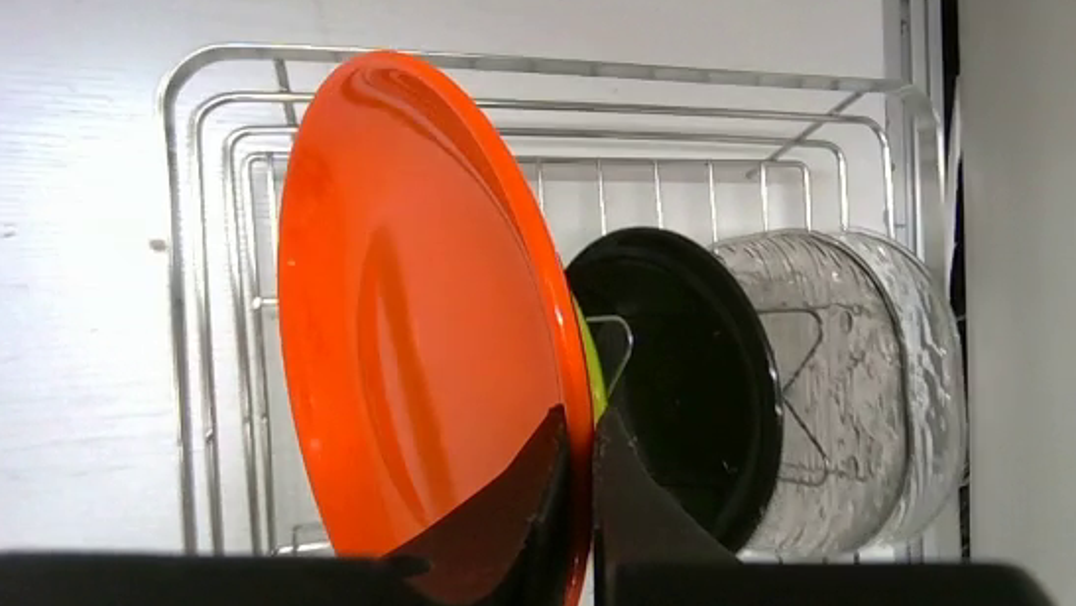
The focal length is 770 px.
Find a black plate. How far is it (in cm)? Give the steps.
Pixel: (699, 402)
Endpoints: (641, 229), (745, 541)
Size in the image = sqrt((745 - 641)**2 + (541 - 229)**2) = 329 px
Real size ~ 13.0 cm
Depth = focal length * real size / size in the image = 770 * 13.0 / 329 = 30.4 cm
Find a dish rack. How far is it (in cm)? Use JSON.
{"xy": [711, 156], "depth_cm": 42.1}
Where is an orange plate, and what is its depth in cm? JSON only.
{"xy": [431, 343], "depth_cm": 20.3}
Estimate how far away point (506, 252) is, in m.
0.173
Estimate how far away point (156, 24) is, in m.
0.335
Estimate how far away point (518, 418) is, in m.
0.179
